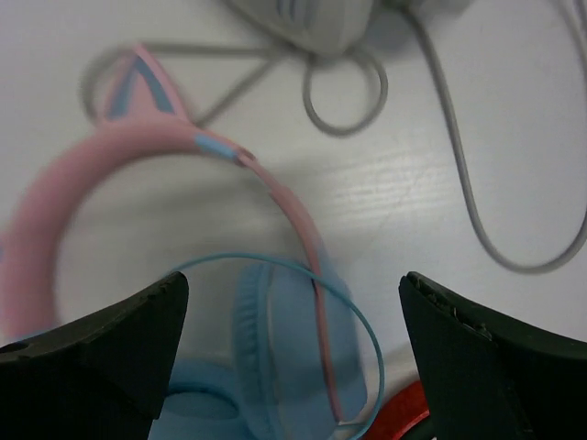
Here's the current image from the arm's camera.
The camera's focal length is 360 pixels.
To hold on to the pink headband with a single half-width crop, which side should I cut away, right or left?

right

If the gripper sweeps from the far left of the camera view to the far right, does it pass the pink headband after or before passing its current position?

before

Within the frame, could more equal-width items be lined up side by side to the left of the cat ear than to its right?

no

